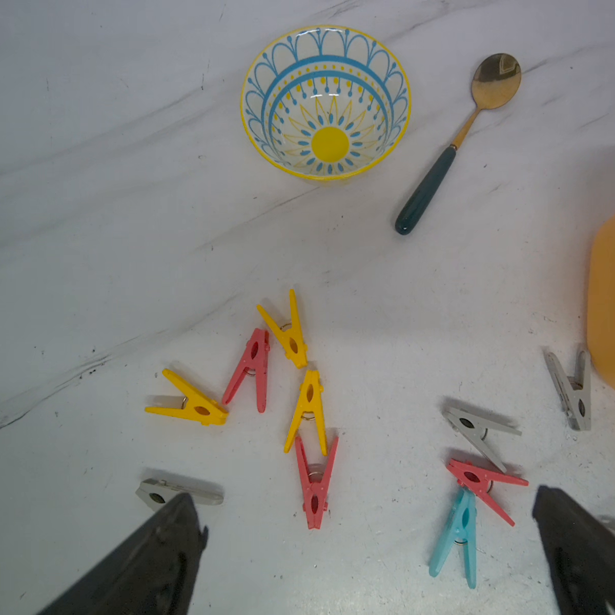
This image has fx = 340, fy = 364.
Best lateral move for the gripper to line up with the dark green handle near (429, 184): right.
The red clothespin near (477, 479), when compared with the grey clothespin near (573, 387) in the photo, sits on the left.
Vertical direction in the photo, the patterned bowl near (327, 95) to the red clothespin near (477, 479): down.
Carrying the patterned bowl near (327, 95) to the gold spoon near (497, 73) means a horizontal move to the right in the frame.
